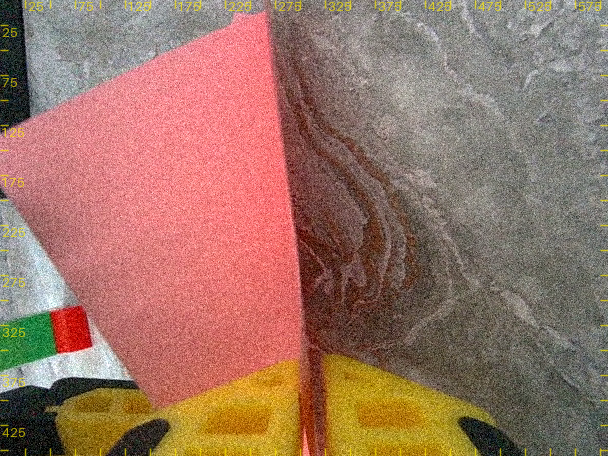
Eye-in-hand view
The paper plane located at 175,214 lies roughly 0.058 m from the fingertips.
